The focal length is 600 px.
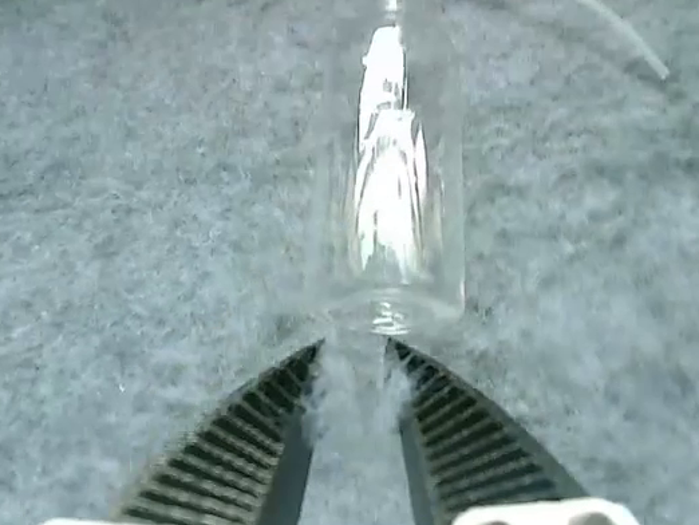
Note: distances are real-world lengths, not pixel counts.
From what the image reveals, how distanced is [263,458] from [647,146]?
0.497ft

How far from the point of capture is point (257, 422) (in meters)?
0.105

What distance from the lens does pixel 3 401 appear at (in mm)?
184

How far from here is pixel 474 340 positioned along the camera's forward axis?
0.548ft

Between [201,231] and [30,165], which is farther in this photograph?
[30,165]

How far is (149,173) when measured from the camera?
0.211 metres

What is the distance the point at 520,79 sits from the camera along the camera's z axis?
202mm

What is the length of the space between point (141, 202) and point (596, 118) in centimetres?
15.2

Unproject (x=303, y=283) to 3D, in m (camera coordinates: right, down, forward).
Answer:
(-0.014, 0.006, 0.183)

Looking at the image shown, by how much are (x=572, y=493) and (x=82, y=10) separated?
259 mm

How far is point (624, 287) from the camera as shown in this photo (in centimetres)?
16.6

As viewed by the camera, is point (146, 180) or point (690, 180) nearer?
point (690, 180)

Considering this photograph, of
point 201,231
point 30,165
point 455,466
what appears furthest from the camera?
point 30,165

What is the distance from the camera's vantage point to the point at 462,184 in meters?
0.189

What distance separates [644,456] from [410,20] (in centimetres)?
16.2

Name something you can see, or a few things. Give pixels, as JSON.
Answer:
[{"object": "uncapped bottle", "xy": [393, 180]}]

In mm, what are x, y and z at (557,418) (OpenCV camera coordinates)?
(54, 40, 155)

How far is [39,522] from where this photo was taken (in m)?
0.167
